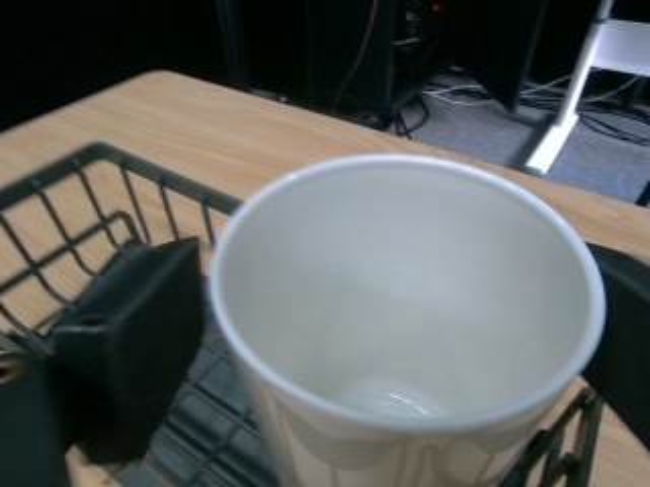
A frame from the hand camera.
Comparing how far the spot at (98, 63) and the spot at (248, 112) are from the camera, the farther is the spot at (98, 63).
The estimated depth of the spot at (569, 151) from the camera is 148.8 cm.
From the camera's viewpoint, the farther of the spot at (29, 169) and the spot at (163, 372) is the spot at (29, 169).
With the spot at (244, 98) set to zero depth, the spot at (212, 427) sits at -30.2 cm.
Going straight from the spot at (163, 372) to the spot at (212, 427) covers 13.0 cm.
